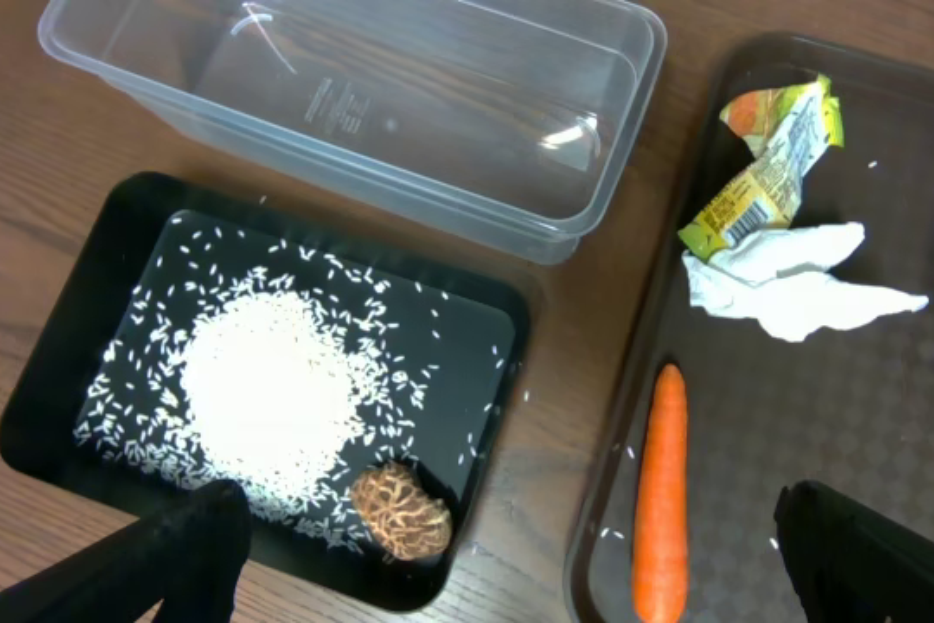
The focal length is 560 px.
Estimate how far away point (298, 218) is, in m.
0.366
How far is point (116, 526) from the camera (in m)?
0.337
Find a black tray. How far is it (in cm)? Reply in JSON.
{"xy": [834, 409], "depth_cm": 33.8}
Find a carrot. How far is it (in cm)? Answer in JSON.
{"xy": [661, 577], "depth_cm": 29.8}
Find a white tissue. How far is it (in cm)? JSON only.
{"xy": [765, 282], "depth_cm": 32.6}
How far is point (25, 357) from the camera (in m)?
0.362
